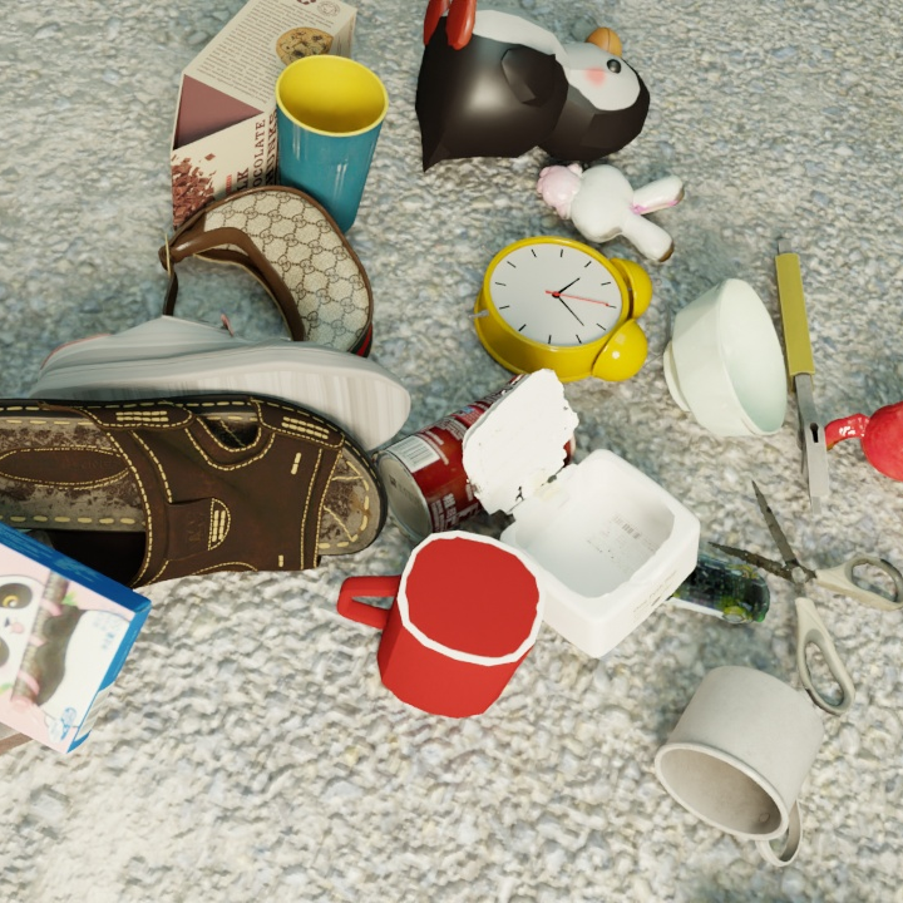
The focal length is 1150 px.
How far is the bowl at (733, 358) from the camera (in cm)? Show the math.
Edge pixels: (725, 280), (725, 437)
Physical size ≈ 11.5 cm
Apparent size = 437 - 280 = 157 px
Depth = focal length × physical size / apparent size = 1150 × 11.5 / 157 = 84.2 cm
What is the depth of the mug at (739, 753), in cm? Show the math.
Edge pixels: (654, 756), (798, 845)
Physical size ≈ 10.2 cm
Apparent size = √((798 - 654)² + (845 - 756)²) = 169 px
Depth = focal length × physical size / apparent size = 1150 × 10.2 / 169 = 69.4 cm
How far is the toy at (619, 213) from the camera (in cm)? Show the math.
Edge pixels: (539, 176), (679, 202)
Physical size ≈ 11.6 cm
Apparent size = √((679 - 539)² + (202 - 176)²) = 142 px
Depth = focal length × physical size / apparent size = 1150 × 11.6 / 142 = 93.9 cm
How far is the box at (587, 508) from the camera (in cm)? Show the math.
Edge pixels: (471, 424), (655, 609)
Physical size ≈ 16.4 cm
Apparent size = √((655 - 471)² + (609 - 424)²) = 261 px
Depth = focal length × physical size / apparent size = 1150 × 16.4 / 261 = 72.3 cm
